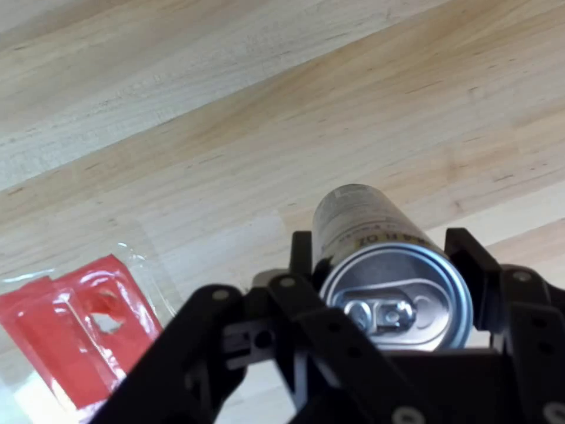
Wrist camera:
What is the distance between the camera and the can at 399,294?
0.141 meters

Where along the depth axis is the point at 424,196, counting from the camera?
0.331 meters

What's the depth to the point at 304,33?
0.298 meters

